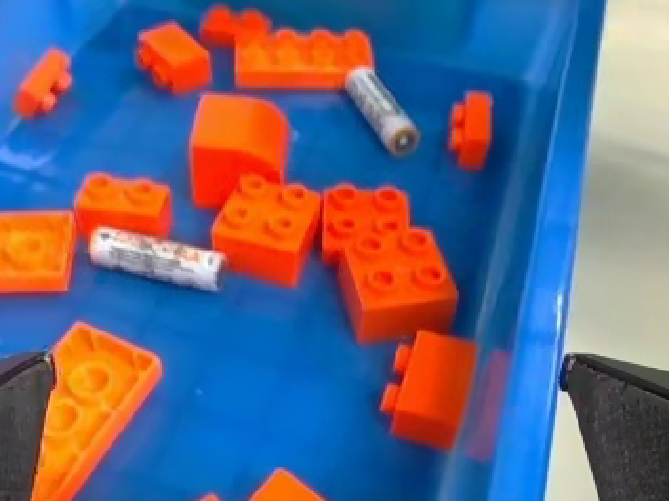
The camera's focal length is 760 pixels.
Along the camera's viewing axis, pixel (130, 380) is 218 millimeters out.
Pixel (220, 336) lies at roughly 242 millimeters from the camera.
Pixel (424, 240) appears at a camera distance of 250 millimeters.
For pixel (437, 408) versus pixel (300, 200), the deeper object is pixel (300, 200).
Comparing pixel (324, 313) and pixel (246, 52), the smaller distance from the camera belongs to pixel (324, 313).
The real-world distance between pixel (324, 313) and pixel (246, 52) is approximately 147 millimeters.
